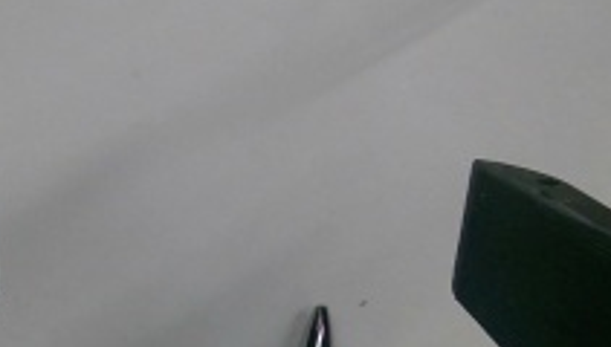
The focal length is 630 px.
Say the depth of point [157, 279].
0.182 metres.
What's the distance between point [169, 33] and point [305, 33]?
0.050 metres.
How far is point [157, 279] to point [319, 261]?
0.051 metres.
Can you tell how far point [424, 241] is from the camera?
0.211 metres.
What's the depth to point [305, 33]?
0.238 metres.
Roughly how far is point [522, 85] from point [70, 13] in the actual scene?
0.168 metres.
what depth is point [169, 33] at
0.222 metres.
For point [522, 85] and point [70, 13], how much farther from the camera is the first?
0.037 metres.
